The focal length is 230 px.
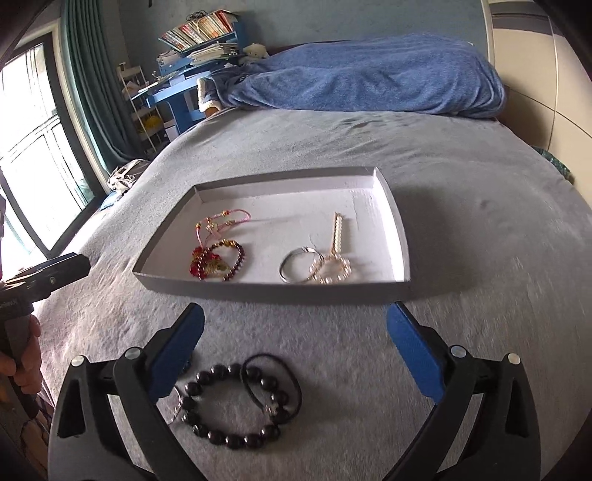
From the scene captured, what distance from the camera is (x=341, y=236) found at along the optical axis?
253 millimetres

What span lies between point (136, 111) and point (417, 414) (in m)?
2.423

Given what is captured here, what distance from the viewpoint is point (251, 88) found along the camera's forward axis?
83.5cm

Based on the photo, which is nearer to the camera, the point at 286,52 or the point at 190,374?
the point at 190,374

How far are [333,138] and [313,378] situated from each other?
0.489 m

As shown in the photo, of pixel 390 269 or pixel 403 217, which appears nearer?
pixel 390 269

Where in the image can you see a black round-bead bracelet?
[222, 403]

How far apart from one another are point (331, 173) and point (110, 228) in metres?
0.449

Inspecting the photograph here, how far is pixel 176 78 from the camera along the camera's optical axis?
3.598 feet

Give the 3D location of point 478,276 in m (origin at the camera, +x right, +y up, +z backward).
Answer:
(0.195, -0.035, -0.179)

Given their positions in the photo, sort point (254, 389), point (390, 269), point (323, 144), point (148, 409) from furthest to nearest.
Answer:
point (323, 144) → point (390, 269) → point (254, 389) → point (148, 409)

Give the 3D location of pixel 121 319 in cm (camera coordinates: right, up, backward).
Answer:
(-21.5, -9.6, -21.3)

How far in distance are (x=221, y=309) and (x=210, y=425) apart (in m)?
0.114

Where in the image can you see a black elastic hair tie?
(274, 377)

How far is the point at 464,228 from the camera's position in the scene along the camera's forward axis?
22.8 cm

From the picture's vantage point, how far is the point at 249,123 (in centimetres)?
73.5

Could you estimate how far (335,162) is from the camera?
401 mm

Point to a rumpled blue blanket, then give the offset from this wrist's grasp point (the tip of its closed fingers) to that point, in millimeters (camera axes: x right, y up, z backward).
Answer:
(370, 74), offset (308, 708, -558)

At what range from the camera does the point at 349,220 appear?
0.883 ft

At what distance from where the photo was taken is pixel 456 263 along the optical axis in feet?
0.649
